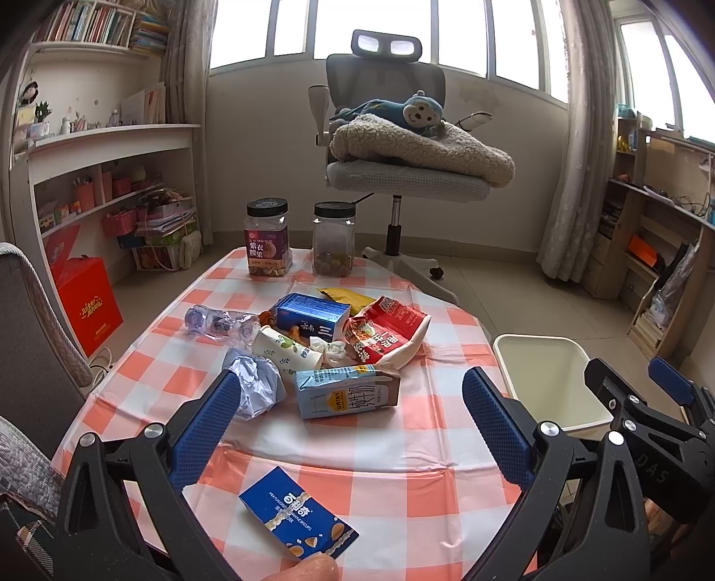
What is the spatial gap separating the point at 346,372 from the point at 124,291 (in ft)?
4.453

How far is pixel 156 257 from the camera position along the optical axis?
46.39 inches

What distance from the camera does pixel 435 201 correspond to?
1386 mm

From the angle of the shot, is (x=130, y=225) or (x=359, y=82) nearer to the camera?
(x=359, y=82)

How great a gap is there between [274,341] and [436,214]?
1.330 meters

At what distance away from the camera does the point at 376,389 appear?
309 mm

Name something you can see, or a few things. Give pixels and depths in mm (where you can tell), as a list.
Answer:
- office chair [402,178]: 633 mm
- milk carton [347,397]: 306 mm
- checked table [402,452]: 268 mm
- crushed bottle [219,321]: 347 mm
- paper cup [286,353]: 321 mm
- red box [87,301]

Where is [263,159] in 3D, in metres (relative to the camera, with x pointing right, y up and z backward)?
(-0.473, 0.730, -1.289)

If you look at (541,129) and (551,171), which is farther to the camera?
(551,171)

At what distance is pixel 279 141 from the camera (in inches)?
49.01

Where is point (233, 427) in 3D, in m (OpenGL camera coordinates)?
(-0.141, -0.156, -0.278)

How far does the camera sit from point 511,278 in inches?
51.79

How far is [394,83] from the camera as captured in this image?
3.028ft

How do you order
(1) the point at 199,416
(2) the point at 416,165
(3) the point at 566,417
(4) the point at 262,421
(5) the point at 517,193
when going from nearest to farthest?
(1) the point at 199,416 < (4) the point at 262,421 < (3) the point at 566,417 < (2) the point at 416,165 < (5) the point at 517,193

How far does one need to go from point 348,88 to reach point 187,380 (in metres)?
1.127

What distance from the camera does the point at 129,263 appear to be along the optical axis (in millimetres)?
1205

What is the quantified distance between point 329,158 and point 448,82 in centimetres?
83.2

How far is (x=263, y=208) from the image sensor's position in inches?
21.29
